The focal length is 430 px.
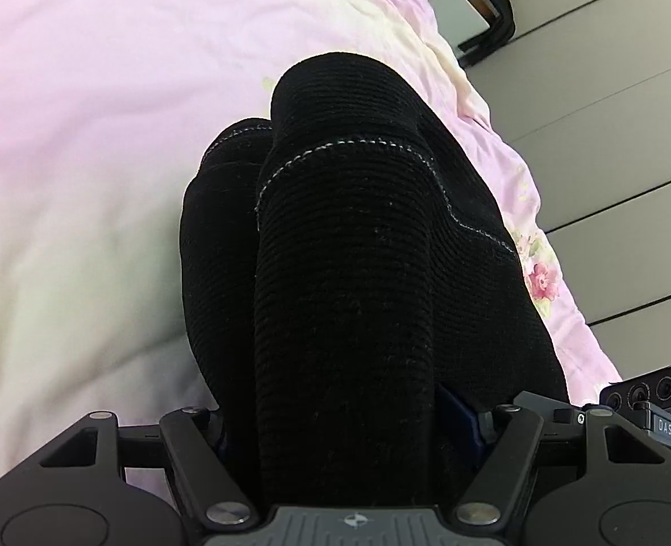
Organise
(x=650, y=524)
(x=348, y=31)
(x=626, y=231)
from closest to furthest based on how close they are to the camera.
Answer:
(x=650, y=524) < (x=348, y=31) < (x=626, y=231)

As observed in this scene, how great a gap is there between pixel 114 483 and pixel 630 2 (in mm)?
2289

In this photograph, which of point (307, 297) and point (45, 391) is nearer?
point (307, 297)

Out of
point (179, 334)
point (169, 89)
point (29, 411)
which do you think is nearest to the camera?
point (29, 411)

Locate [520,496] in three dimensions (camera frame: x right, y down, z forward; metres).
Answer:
(0.032, 0.039, 0.062)

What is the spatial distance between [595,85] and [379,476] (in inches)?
81.39

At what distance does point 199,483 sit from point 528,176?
0.939 meters

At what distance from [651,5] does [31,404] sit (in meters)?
2.339

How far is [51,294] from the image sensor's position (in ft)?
0.619

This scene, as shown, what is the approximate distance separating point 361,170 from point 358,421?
2.15 inches

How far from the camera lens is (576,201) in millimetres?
1715

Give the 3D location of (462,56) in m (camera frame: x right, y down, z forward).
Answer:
(0.608, -1.065, 1.836)

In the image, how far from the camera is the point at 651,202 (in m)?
1.482

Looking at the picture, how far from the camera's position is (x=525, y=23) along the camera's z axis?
166.6 centimetres

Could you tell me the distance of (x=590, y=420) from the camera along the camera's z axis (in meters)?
0.082

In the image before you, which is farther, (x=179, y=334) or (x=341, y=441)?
(x=179, y=334)

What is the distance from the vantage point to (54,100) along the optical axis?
0.753ft

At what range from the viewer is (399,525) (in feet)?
0.184

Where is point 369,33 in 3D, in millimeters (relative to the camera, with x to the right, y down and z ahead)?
(56, -423, 669)

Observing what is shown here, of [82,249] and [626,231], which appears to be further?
[626,231]

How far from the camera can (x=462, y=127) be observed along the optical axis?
32.45 inches

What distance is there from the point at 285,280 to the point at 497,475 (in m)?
0.060

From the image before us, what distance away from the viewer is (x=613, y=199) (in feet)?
5.260
